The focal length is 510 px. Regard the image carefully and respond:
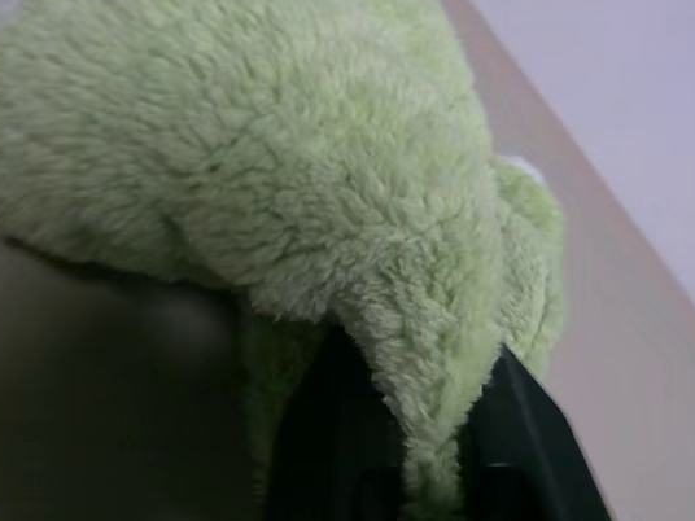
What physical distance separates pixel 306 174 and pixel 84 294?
1.99 inches

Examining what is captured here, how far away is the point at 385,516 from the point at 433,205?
3.8 cm

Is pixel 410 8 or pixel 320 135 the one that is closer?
pixel 320 135

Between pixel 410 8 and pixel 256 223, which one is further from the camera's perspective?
pixel 410 8

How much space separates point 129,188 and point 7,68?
0.078 ft

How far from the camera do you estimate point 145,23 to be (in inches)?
2.63

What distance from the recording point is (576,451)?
2.44 inches

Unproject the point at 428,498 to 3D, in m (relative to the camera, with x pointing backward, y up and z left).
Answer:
(-0.062, -0.029, -0.010)

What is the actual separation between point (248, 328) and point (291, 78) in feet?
0.148

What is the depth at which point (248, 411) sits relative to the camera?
0.303 feet

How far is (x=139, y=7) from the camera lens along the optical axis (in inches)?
2.63

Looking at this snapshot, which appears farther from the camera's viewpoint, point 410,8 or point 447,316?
point 410,8

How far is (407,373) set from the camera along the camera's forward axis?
0.063 meters

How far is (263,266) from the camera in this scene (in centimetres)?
6.7

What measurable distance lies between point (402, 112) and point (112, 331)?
64 millimetres

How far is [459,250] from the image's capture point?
0.066 metres

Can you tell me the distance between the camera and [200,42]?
0.218 feet

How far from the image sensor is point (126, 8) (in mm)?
67

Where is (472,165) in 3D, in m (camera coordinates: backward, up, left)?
(-0.072, 0.013, -0.018)

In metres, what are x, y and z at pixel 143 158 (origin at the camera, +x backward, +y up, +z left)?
(-0.067, 0.013, 0.027)

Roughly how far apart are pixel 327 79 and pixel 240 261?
26 mm
